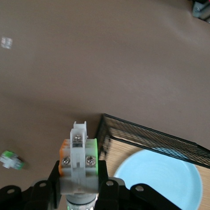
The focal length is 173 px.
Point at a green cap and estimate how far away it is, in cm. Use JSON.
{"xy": [10, 160], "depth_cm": 49.0}
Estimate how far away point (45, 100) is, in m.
0.505
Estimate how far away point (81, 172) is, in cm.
12.5
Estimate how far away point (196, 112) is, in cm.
50.1
